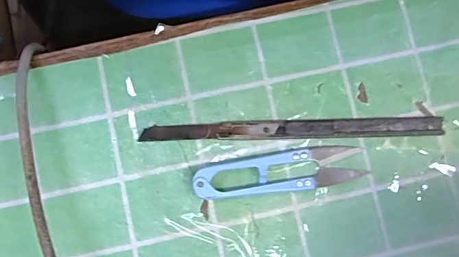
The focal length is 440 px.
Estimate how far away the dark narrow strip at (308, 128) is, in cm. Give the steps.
Opposite edges: (141, 133), (441, 126)
Physical size: about 17.9 cm
Apparent size = sqrt((441 - 141)^2 + (133 - 126)^2) = 300 px
Distance = focal length * physical size / apparent size = 440 * 17.9 / 300 = 26.3 cm
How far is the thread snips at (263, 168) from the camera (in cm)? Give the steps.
Opposite edges: (192, 189), (367, 171)
Physical size: about 10.3 cm
Apparent size = sqrt((367 - 192)^2 + (189 - 171)^2) = 176 px
Distance = focal length * physical size / apparent size = 440 * 10.3 / 176 = 25.8 cm
